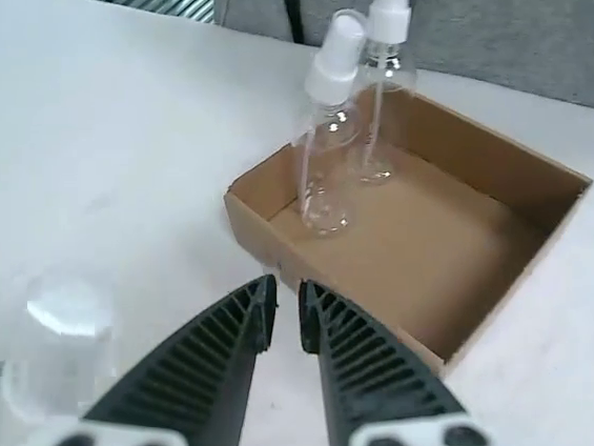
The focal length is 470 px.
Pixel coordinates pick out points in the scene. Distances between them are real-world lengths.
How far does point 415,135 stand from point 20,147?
0.309 meters

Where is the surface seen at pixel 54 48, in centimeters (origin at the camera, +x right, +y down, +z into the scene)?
(-23.5, -16.9, 46.6)

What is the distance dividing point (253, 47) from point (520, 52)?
0.237m

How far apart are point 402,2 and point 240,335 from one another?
8.56 inches

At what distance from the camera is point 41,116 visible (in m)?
0.405

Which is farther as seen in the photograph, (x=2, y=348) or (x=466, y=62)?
(x=466, y=62)

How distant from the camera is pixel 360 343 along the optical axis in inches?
4.15

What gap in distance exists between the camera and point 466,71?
1.302 feet

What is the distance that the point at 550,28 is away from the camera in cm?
34.3

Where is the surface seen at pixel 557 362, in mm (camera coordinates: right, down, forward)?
(147, 78, 265)

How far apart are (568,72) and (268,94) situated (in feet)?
0.788

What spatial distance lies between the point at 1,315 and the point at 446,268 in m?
0.278

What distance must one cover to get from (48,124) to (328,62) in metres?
0.266

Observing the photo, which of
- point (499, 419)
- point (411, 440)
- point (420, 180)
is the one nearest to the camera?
point (411, 440)

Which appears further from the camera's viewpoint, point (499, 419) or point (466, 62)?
point (466, 62)

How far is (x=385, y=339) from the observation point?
4.12 inches

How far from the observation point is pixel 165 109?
407mm

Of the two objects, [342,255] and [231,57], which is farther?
[231,57]

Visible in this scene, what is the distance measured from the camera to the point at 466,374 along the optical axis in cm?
26.2

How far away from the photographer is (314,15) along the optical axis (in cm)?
42.5

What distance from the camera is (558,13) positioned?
1.092 ft

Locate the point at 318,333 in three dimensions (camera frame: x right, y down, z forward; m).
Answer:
(0.005, 0.028, 0.120)

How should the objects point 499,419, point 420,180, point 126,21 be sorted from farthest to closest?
point 126,21
point 420,180
point 499,419
